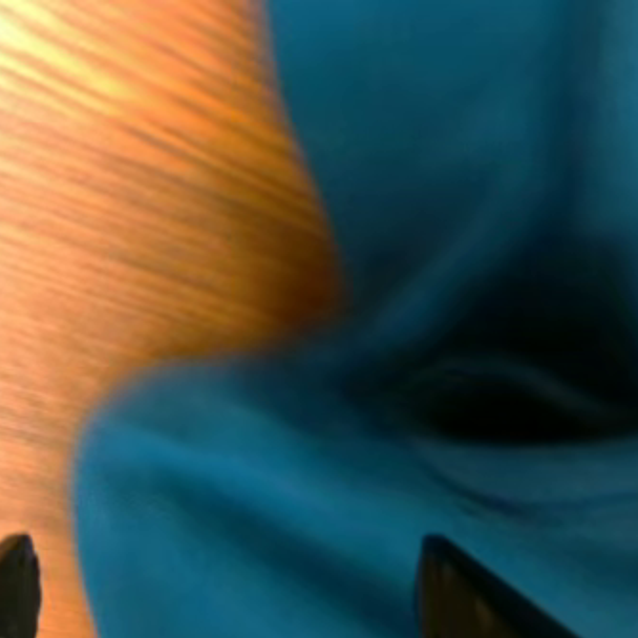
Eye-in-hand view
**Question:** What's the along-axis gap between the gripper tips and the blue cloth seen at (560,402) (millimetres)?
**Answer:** About 44 millimetres along the axis.

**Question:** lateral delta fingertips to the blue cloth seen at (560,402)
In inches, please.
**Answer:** Approximately 2.8 inches right.

